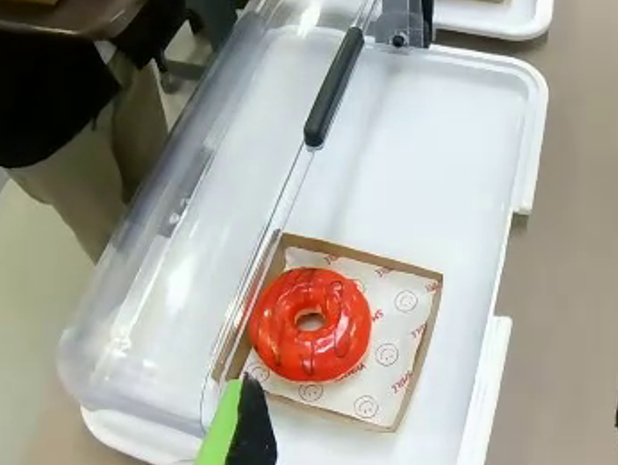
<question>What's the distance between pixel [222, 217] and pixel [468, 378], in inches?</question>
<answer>9.0in</answer>
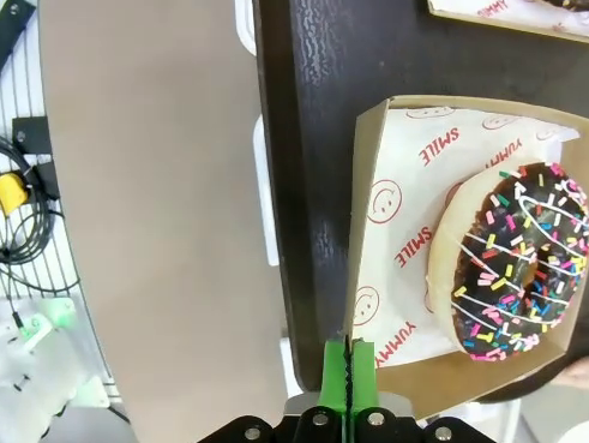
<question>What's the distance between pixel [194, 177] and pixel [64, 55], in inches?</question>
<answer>8.7in</answer>
